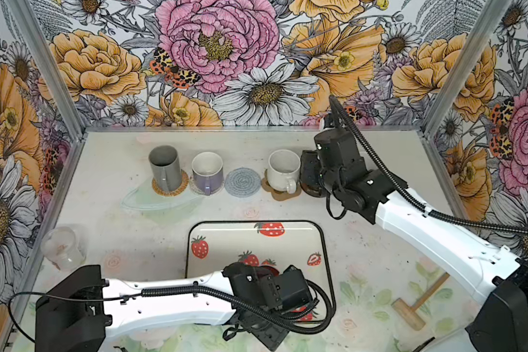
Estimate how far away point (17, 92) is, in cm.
95.3
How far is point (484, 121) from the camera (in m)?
1.021
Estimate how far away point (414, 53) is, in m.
1.079
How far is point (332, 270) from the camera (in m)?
0.916
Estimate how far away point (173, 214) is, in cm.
103.7
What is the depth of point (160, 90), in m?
1.174
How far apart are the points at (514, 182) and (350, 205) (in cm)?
58.4
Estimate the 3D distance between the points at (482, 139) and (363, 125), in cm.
37.4
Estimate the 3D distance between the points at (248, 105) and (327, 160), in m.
0.623
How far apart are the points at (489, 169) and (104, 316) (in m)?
1.023
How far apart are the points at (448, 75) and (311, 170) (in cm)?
68.7
